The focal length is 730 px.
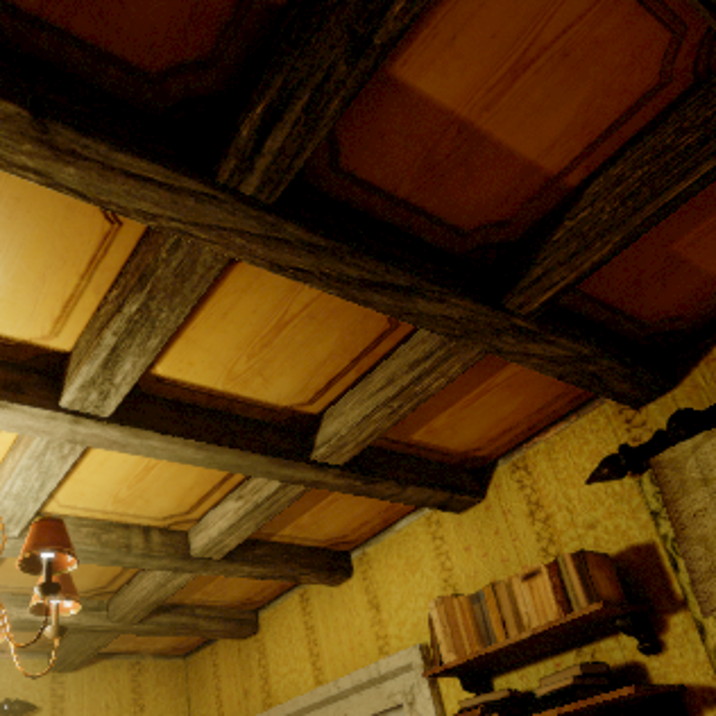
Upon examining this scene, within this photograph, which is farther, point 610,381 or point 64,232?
point 610,381

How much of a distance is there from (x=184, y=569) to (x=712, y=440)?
202cm

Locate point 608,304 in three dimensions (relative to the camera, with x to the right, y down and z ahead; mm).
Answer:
(722, -136, 2263)

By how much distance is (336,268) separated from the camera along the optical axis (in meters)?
1.70

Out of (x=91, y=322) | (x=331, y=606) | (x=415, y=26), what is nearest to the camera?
(x=415, y=26)

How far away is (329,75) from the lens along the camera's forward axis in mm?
1336

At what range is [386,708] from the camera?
3.02 m

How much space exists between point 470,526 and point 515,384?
75cm

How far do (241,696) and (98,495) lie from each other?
1948mm

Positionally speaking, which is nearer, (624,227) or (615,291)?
(624,227)

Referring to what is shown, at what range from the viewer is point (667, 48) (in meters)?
1.61

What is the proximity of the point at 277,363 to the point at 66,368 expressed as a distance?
60cm

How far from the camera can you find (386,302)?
6.01 ft

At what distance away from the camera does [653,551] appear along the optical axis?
2.38m

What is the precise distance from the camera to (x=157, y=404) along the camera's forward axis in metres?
2.12

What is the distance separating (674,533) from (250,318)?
53.0 inches

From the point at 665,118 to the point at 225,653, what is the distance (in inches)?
140

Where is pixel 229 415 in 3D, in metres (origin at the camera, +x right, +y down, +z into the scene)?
(-0.42, 0.19, 2.29)

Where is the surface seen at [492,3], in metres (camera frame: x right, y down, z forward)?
(0.23, -0.62, 1.44)

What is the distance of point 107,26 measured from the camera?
129 cm

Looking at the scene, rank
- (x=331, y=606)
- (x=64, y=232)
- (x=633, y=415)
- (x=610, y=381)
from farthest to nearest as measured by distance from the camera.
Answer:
(x=331, y=606), (x=633, y=415), (x=610, y=381), (x=64, y=232)

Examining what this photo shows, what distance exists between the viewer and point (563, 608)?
2291 millimetres

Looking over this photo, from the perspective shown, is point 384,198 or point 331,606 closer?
point 384,198
